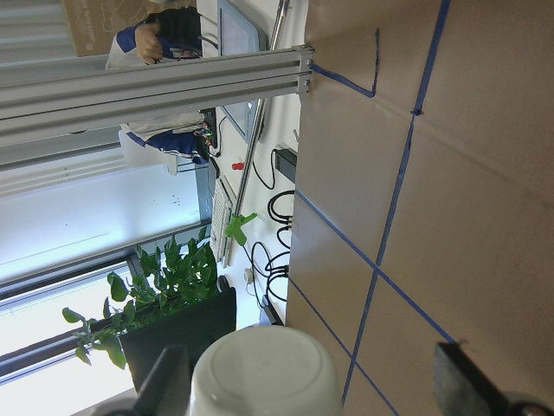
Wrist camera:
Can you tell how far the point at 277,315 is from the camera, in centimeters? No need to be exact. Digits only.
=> 123
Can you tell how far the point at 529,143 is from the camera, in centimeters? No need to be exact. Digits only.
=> 36
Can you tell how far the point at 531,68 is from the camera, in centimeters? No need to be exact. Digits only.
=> 34
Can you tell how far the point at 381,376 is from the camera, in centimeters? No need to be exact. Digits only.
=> 69
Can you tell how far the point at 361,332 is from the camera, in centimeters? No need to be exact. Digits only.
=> 71
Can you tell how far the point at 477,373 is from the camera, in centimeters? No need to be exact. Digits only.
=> 12
